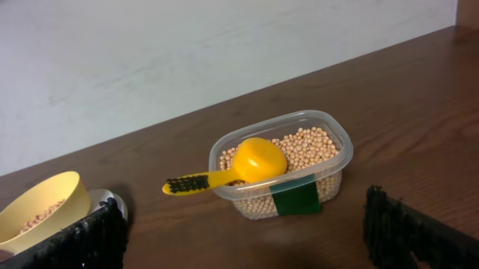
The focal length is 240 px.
- What's the fingertip-to-target distance if the target is the pale-yellow bowl at 63,187?
- That's about 38.5 cm.
- fingertips to the yellow scoop at 260,164, forward component along the approach axis only?
- Roughly 15.7 cm.
- What left-right shift would put the TCP in line with the yellow scoop at 260,164?
- Probably 2.4 cm right.
